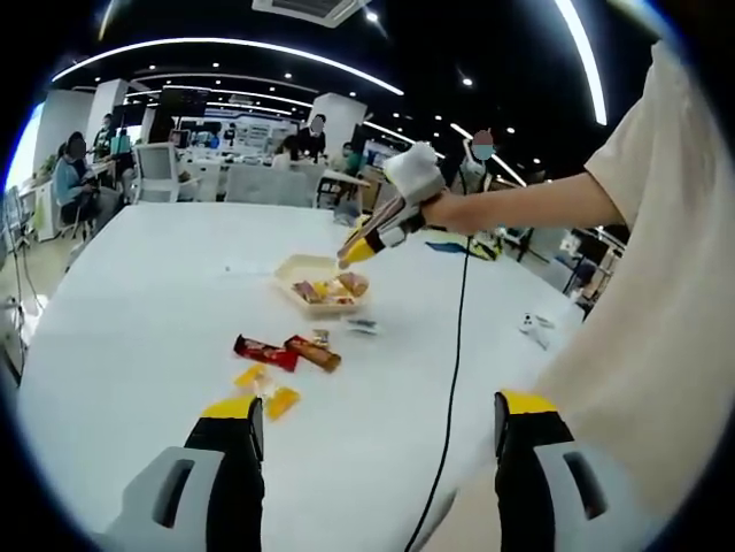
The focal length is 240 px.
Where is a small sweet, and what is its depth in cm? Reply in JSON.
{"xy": [317, 355], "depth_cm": 34.8}
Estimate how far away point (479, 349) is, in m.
0.508
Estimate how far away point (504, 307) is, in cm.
77.2
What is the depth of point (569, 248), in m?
3.961
